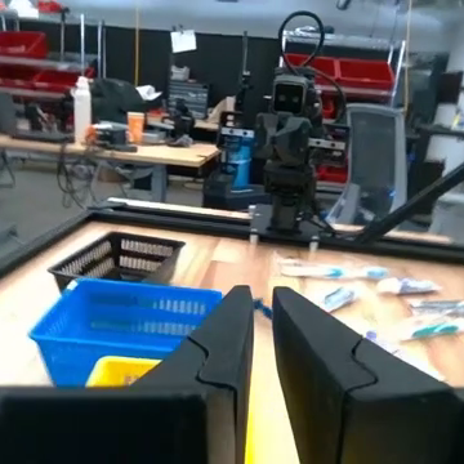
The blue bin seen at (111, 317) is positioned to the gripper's left.
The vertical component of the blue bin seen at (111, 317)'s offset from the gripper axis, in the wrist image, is 0.17 metres down.
